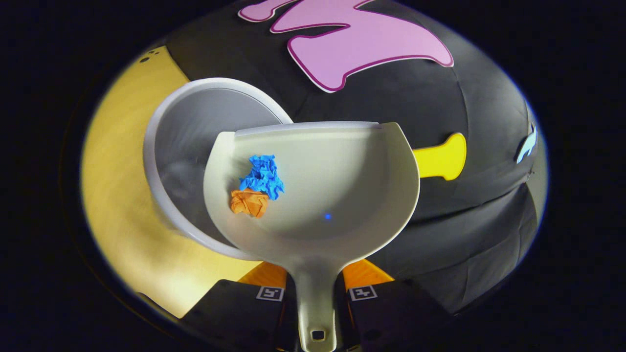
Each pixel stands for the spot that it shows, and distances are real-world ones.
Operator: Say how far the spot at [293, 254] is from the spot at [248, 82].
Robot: 36.5 centimeters.
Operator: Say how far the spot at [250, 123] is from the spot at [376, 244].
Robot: 23.1 centimeters.
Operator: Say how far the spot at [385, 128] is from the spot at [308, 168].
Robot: 10.0 centimeters.
